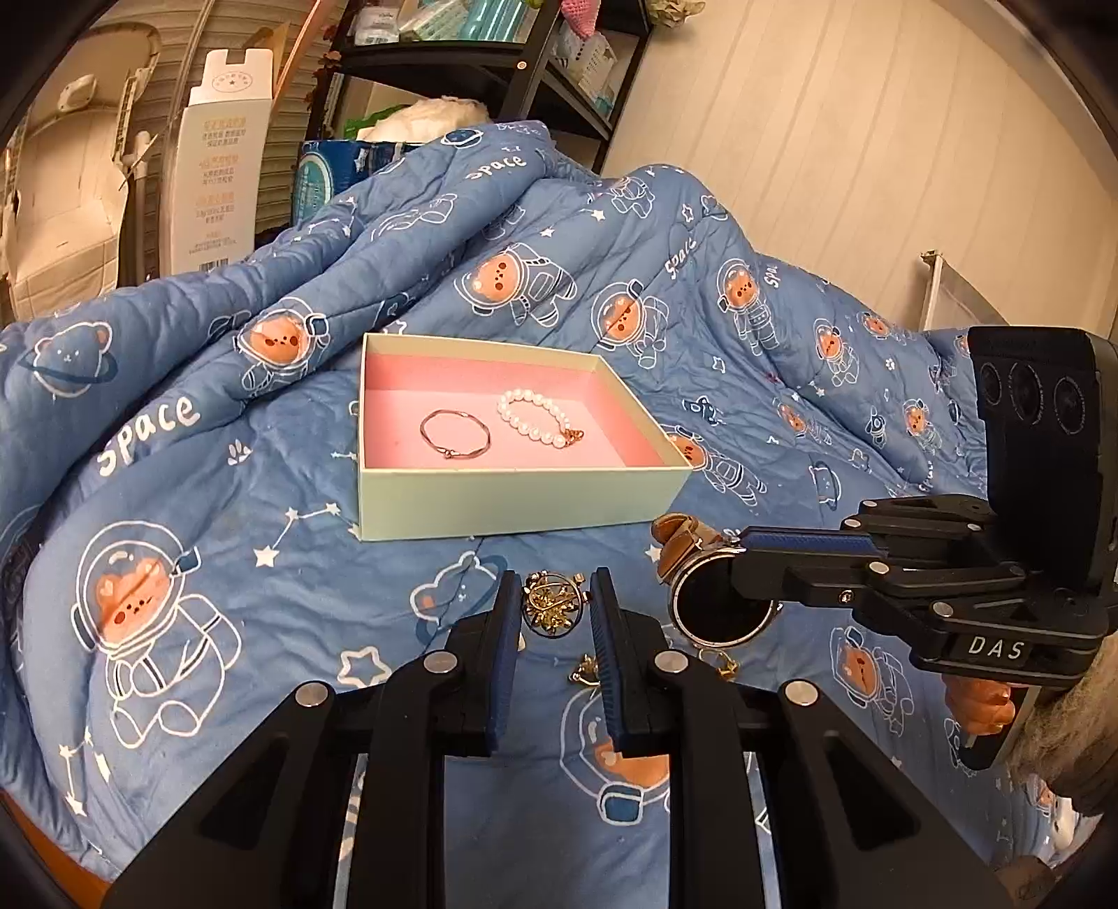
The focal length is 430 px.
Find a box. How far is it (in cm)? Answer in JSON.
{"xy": [622, 475], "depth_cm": 24.5}
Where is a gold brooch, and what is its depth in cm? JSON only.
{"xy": [553, 598], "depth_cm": 12.0}
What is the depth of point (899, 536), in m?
0.129
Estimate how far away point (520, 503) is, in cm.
22.9
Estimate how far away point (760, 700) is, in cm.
7.1
